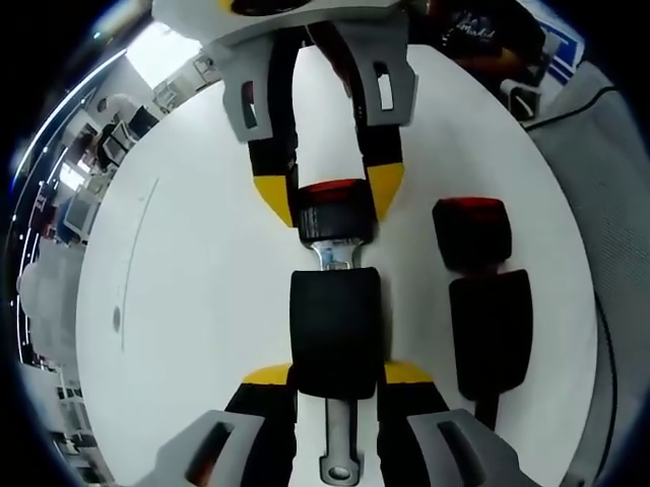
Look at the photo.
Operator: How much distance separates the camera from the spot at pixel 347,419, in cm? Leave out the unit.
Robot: 11.0
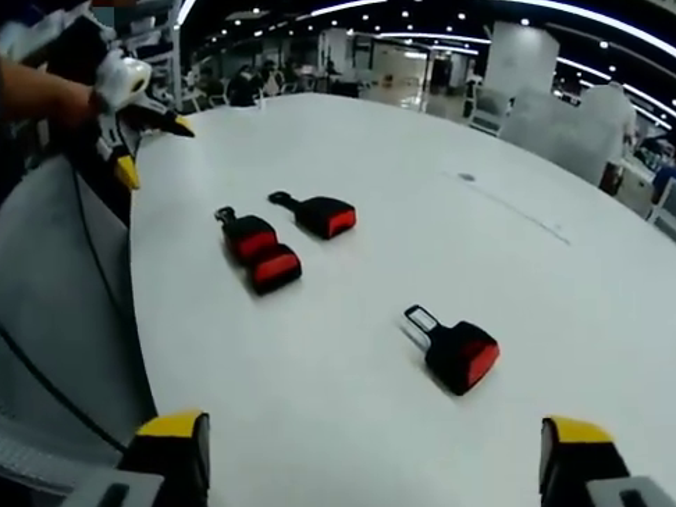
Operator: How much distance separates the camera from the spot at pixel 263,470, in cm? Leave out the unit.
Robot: 15.1
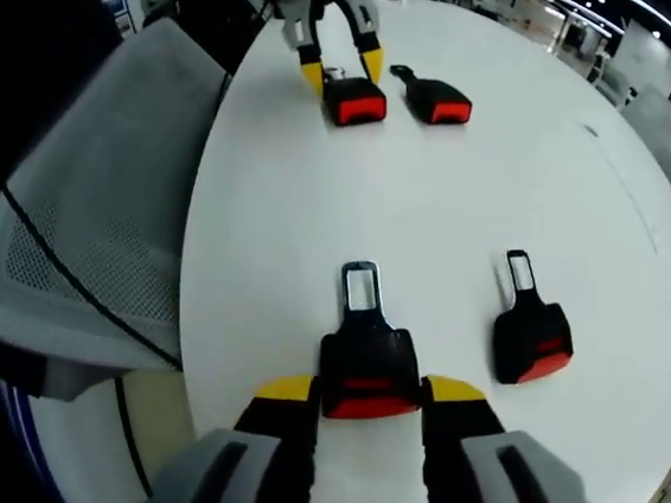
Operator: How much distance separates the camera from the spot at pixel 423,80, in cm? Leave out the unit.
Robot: 22.0
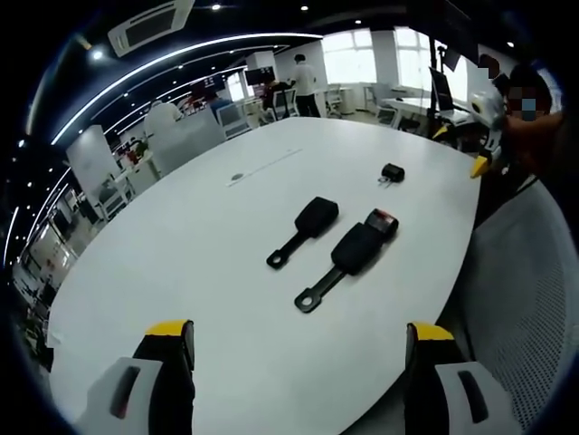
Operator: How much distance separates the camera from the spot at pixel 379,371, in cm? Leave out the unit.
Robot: 16.2
